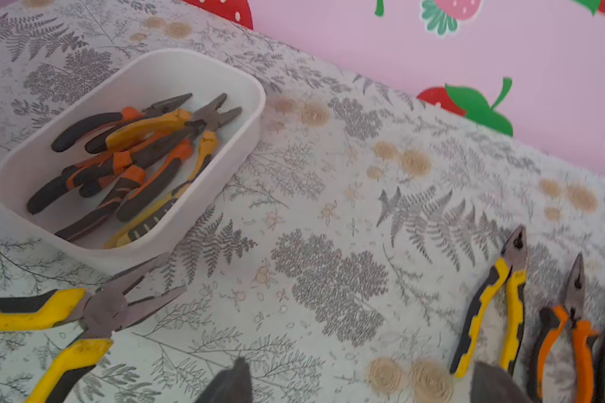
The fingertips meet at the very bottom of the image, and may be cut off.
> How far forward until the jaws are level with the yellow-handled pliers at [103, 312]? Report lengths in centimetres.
8.6
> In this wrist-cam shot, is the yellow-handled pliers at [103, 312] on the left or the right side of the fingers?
left
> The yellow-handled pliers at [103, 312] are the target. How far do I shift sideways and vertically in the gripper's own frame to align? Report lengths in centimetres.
left by 13.0, down by 6.2
